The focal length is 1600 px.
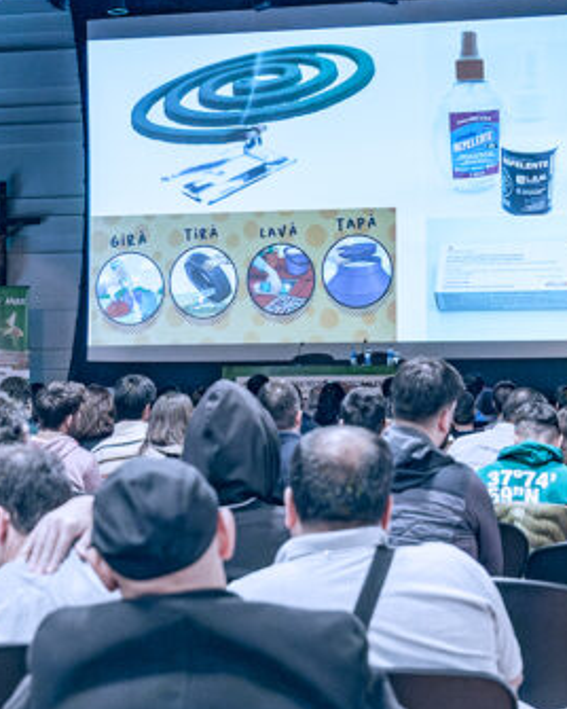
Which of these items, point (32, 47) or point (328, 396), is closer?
point (328, 396)

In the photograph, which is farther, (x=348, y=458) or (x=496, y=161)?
(x=496, y=161)

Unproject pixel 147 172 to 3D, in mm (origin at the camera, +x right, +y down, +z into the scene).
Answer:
(-1243, -1653, 14718)

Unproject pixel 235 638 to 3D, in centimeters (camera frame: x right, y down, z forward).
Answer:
(-6, 36, 199)

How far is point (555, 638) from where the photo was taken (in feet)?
11.3

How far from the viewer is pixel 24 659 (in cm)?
265

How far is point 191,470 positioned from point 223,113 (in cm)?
1262

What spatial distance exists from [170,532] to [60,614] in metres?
0.19

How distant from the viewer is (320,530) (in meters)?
2.73

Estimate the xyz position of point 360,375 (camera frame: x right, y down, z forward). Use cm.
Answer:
(61, 17, 1273)

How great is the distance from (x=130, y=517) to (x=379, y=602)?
720 millimetres

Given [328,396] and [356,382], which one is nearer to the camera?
[328,396]

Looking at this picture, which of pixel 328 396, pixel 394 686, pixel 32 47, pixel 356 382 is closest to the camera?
pixel 394 686

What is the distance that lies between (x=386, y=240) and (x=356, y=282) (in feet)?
1.50

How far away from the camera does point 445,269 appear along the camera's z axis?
14.0 meters

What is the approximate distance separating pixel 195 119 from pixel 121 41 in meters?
1.04

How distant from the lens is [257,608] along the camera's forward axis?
6.57 feet

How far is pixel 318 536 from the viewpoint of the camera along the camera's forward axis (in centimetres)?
270

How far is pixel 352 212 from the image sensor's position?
14159 mm

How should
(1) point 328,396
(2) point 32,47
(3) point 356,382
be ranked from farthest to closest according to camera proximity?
(2) point 32,47, (3) point 356,382, (1) point 328,396

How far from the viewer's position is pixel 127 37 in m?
14.9

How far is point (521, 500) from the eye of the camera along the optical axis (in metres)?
4.72

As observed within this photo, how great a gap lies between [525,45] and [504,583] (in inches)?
429
